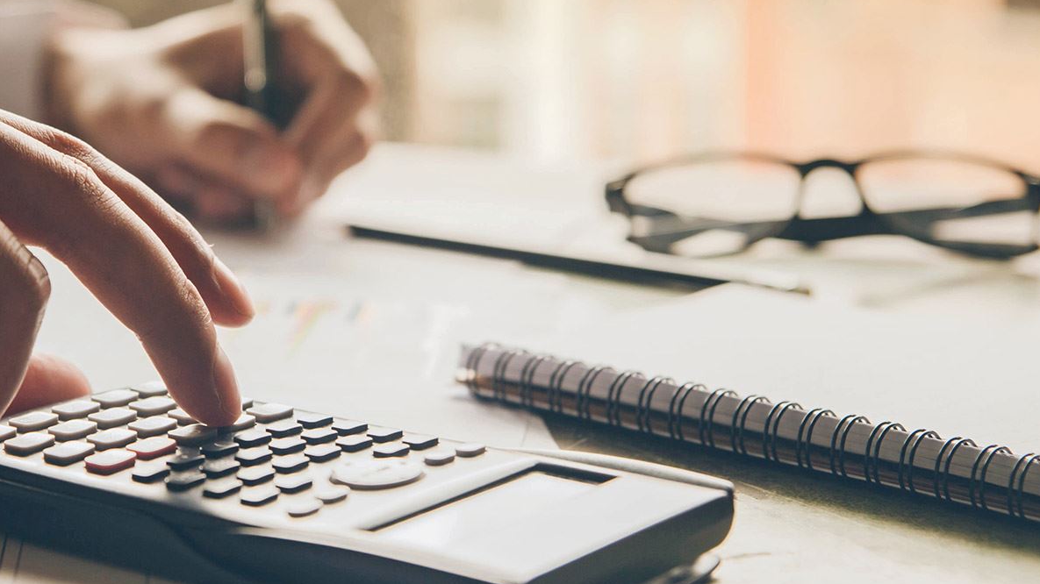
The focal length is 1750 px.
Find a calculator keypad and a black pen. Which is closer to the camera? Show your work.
Calculator keypad: pixel (229, 456), depth ≈ 32.8 cm
Black pen: pixel (587, 263), depth ≈ 50.6 cm
Compare the depths: 32.8 < 50.6
Answer: calculator keypad
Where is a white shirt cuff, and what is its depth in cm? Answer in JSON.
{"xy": [4, 49], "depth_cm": 68.3}
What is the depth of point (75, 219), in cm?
34.9
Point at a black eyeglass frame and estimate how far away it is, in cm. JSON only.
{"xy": [838, 223], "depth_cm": 54.6}
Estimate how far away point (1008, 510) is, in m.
0.325
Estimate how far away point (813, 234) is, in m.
0.546
